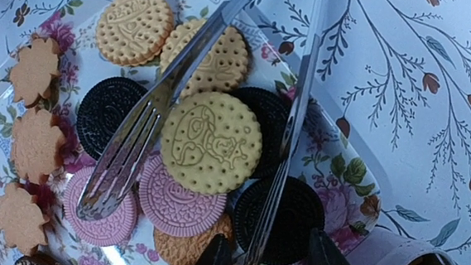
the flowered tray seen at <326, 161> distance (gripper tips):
6.6 centimetres
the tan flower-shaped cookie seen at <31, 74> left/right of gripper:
left
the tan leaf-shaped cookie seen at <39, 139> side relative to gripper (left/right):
left
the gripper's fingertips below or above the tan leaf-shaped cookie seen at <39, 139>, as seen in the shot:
below
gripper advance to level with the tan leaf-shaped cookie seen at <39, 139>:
3.8 centimetres
